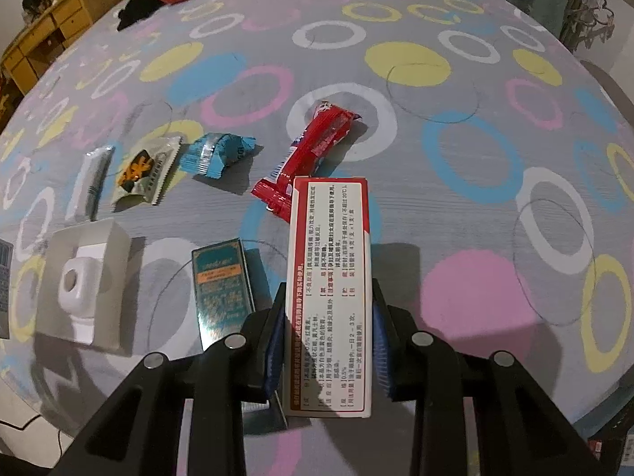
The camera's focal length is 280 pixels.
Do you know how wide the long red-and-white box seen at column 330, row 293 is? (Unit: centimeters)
3.1
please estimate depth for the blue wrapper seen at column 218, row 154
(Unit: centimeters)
19.2
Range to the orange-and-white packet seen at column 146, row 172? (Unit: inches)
8.0
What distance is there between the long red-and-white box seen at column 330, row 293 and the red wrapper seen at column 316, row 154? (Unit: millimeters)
127
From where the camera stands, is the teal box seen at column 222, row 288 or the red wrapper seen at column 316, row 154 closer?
teal box
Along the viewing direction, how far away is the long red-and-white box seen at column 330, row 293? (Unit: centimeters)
10.0
